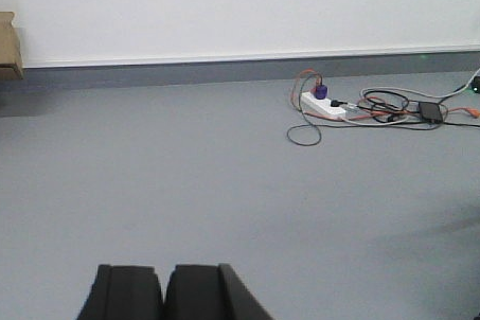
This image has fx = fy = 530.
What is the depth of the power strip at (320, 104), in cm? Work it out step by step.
Physical span ≈ 19.7 cm
Endpoints: (301, 97), (344, 114)
Apparent span = √((344 − 301)² + (114 − 97)²) = 46 px
Distance from the camera = focal length × physical span / apparent span = 530 × 19.7 / 46 = 227.0 cm
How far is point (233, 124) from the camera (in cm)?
210.0
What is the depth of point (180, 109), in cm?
219.5
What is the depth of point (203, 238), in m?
1.519
